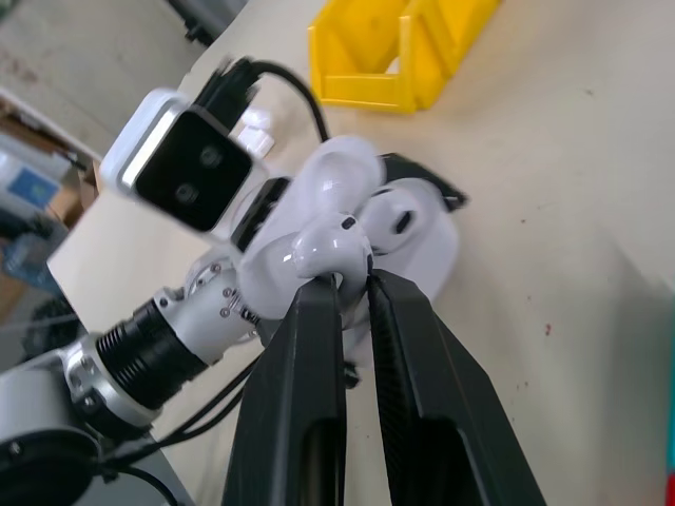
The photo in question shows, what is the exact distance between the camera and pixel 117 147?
0.17 metres

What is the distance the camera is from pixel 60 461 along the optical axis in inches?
8.75

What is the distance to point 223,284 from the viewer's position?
0.23 meters

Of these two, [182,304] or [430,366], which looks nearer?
[430,366]

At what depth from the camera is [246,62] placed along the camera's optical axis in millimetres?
195

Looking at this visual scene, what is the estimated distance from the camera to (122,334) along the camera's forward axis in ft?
0.79

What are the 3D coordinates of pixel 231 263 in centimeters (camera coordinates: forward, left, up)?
(23.2, 5.5, -0.6)

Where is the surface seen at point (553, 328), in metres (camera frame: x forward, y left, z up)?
(0.205, -0.111, -0.038)

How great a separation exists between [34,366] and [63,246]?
0.60 metres

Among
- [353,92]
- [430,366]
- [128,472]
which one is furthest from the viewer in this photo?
[353,92]

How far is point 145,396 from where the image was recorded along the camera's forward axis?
0.784 ft

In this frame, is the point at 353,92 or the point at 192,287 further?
the point at 353,92

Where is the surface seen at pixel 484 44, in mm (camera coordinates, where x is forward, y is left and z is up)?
(345, -129, 174)

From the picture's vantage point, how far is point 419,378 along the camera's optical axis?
0.201 feet

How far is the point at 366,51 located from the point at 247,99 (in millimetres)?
249

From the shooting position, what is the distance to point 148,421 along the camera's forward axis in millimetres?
248

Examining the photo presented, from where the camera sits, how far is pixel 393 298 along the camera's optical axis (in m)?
0.08

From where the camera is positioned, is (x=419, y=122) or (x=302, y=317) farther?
(x=419, y=122)

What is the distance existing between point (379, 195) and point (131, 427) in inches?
8.55

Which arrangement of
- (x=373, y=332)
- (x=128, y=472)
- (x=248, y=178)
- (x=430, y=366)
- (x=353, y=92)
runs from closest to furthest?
1. (x=430, y=366)
2. (x=373, y=332)
3. (x=248, y=178)
4. (x=128, y=472)
5. (x=353, y=92)

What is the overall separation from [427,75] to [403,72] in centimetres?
2.1

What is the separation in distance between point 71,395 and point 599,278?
0.29 m

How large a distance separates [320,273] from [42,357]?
242 millimetres
